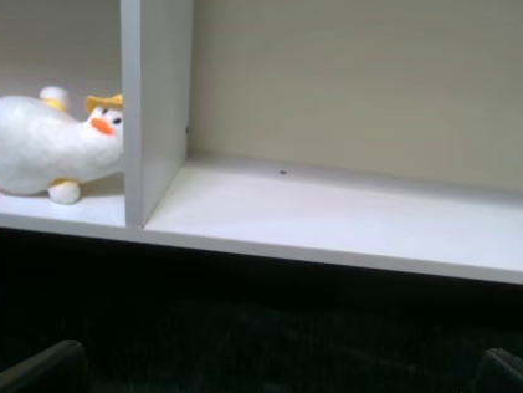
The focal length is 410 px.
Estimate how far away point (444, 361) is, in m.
0.342
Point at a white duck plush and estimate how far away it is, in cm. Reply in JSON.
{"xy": [45, 152], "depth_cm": 29.6}
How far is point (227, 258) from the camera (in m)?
0.441
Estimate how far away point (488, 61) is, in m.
0.429
